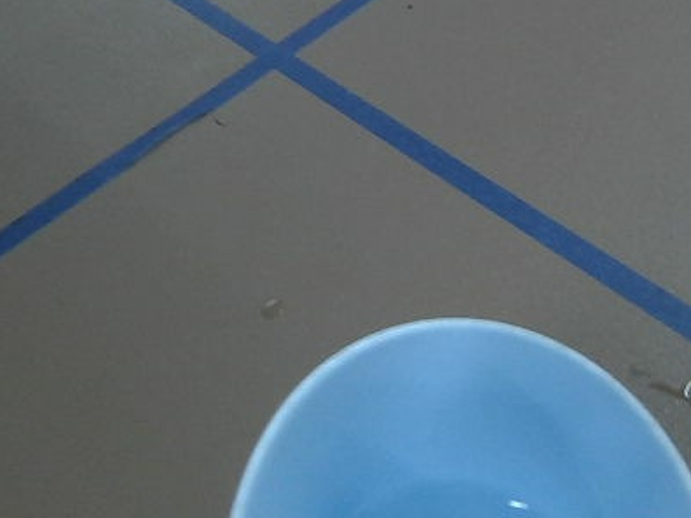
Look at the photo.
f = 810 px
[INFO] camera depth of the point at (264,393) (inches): 9
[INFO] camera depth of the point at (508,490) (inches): 7
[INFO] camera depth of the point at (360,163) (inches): 11
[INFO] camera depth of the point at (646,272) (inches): 10
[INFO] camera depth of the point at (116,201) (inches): 11
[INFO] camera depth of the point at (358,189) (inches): 11
